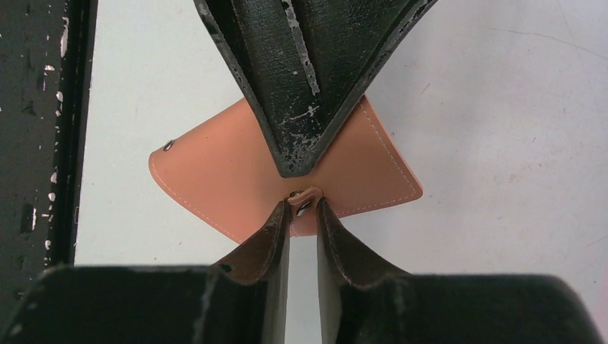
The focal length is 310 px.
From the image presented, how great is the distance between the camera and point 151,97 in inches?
8.65

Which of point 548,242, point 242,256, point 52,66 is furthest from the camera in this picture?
point 548,242

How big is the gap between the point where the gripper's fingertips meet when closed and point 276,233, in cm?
4.9

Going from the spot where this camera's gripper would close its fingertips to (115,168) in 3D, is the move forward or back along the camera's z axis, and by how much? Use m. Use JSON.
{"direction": "forward", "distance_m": 0.069}

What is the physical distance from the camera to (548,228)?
0.42m

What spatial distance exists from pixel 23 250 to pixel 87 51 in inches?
5.46

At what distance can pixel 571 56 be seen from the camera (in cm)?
38.1

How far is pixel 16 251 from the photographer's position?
20.2cm

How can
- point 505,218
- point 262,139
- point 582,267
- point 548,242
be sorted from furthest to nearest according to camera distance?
point 582,267
point 548,242
point 505,218
point 262,139

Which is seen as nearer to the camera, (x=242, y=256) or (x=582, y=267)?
(x=242, y=256)

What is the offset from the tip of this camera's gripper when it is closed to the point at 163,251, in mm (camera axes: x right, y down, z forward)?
(-109, 44, 89)

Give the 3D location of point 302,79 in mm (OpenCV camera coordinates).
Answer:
(-1, -30, 101)

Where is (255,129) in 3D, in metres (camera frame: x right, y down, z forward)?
(-0.022, -0.018, 0.133)

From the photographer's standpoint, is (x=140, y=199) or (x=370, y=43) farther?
(x=140, y=199)

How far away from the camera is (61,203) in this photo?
0.687 ft

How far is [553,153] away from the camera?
0.40 m

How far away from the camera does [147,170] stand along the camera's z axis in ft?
0.74

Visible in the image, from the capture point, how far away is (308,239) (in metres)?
0.28

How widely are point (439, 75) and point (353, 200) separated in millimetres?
226

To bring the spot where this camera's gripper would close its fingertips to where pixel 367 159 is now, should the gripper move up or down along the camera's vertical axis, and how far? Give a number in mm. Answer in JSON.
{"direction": "up", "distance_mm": 22}

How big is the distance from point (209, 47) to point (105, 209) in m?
0.14

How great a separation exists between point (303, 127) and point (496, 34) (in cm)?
32.8

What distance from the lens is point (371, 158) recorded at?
0.13 meters

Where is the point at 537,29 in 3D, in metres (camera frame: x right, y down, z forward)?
(0.265, -0.165, 0.352)

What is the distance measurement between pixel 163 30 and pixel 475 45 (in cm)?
29.8

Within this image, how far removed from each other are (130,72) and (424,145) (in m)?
0.27

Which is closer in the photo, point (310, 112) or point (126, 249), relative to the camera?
point (310, 112)
